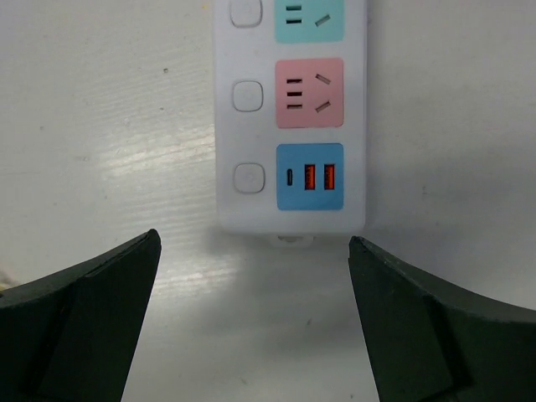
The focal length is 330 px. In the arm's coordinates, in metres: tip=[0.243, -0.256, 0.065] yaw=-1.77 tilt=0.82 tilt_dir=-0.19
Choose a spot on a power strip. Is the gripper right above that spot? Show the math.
Power strip: at (289, 110)
Where the gripper would land: (256, 233)
Error right in the picture ≈ 0.017 m
Error up in the picture ≈ 0.064 m
Picture right, in the arm's axes = (cos(yaw), sin(yaw)) = (cos(-1.77), sin(-1.77)) = (-0.198, -0.980)
Picture up, in the arm's axes = (-sin(yaw), cos(yaw)) = (0.980, -0.198)
Move = error right × picture right + error up × picture up = 0.017 × (-0.198, -0.980) + 0.064 × (0.980, -0.198) = (0.059, -0.029) m
New position = tip + move = (0.243, -0.256) + (0.059, -0.029) = (0.302, -0.285) m
Distance to move = √(0.059² + (-0.029)²) = 0.066 m
Lined up (within 0.02 m)? 0.066 ≥ 0.02, so no
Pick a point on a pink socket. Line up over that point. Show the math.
Pink socket: at (310, 93)
Where the gripper would land: (256, 233)
Error right in the picture ≈ 0.027 m
Error up in the picture ≈ 0.072 m
Picture right, in the arm's axes = (cos(yaw), sin(yaw)) = (cos(-1.77), sin(-1.77)) = (-0.198, -0.980)
Picture up, in the arm's axes = (-sin(yaw), cos(yaw)) = (0.980, -0.198)
Move = error right × picture right + error up × picture up = 0.027 × (-0.198, -0.980) + 0.072 × (0.980, -0.198) = (0.065, -0.041) m
New position = tip + move = (0.243, -0.256) + (0.065, -0.041) = (0.308, -0.297) m
Distance to move = √(0.065² + (-0.041)²) = 0.077 m
Lined up before moving (within 0.02 m)? 0.077 ≥ 0.02, so no
